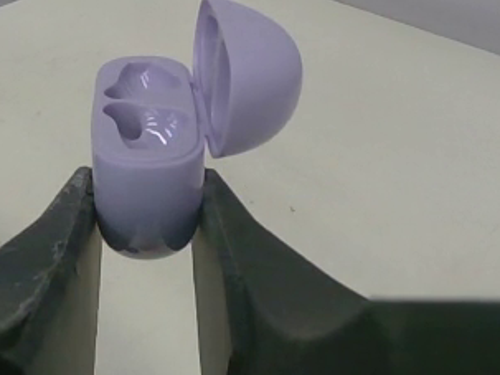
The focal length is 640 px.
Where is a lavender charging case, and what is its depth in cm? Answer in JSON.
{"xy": [155, 114], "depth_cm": 11.8}
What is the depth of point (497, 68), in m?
0.569
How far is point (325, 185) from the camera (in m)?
0.459
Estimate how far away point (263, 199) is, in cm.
45.3
